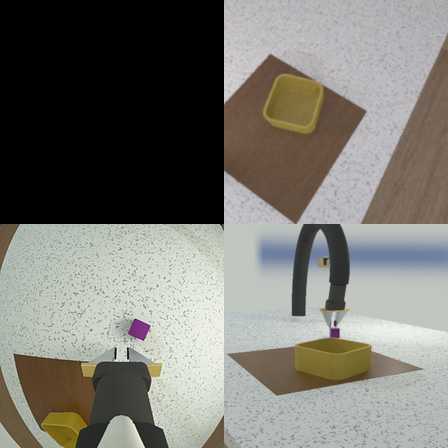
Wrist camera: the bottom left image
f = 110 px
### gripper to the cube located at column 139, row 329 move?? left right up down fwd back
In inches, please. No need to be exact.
1 in to the right, 1 in up, 1 in forward

